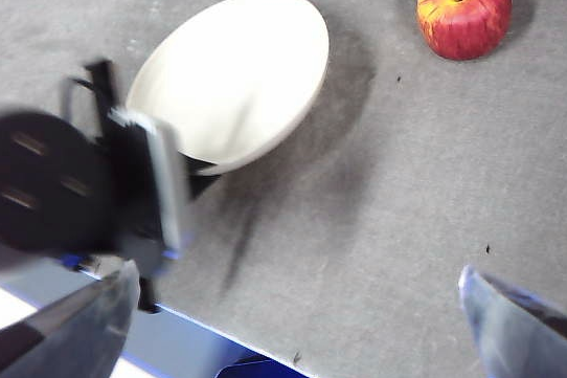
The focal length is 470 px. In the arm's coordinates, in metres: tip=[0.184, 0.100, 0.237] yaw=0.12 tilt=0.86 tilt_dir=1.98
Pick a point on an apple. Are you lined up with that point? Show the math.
Apple: at (462, 8)
Where the gripper would land, going straight down: (399, 358)
Gap right in the picture ~ 0.071 m
Gap up in the picture ~ 0.232 m
Picture right, in the arm's axes = (cos(yaw), sin(yaw)) = (cos(0.12), sin(0.12)) = (0.993, 0.120)
Picture up, in the arm's axes = (-sin(yaw), cos(yaw)) = (-0.120, 0.993)
Move = gap right * picture right + gap up * picture up = 0.071 * (0.993, 0.120) + 0.232 * (-0.120, 0.993) = (0.043, 0.239) m
New position = tip + move = (0.184, 0.100) + (0.043, 0.239) = (0.227, 0.339) m
Distance to move = sqrt(0.043**2 + 0.239**2) = 0.243 m
Lined up (within 0.02 m)? 0.243 >= 0.02, so no
